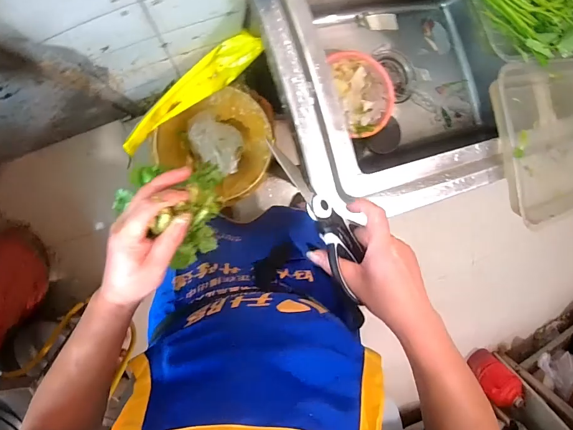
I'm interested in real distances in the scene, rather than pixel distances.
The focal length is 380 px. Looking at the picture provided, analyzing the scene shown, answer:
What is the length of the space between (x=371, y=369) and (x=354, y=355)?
0.083 feet

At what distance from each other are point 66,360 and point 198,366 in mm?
141

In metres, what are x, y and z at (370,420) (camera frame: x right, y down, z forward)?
(0.080, 0.176, 0.292)

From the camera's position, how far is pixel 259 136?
3.126ft

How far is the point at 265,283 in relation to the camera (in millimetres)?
501

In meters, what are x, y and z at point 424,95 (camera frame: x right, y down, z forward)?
(0.302, -0.249, 0.753)

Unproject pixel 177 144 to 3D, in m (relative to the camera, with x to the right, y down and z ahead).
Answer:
(-0.299, -0.198, 1.024)

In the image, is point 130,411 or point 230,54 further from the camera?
point 230,54

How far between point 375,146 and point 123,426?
652mm

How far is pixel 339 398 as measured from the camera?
302 mm

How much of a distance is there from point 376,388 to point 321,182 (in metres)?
0.296

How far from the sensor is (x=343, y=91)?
695mm

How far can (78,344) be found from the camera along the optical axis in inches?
12.93

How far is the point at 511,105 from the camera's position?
1.826 feet

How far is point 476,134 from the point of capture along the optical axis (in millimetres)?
803

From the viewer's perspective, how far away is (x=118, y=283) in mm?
336

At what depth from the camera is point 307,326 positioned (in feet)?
1.276

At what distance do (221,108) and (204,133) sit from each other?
0.266 ft

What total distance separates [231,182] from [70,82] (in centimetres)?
47.9
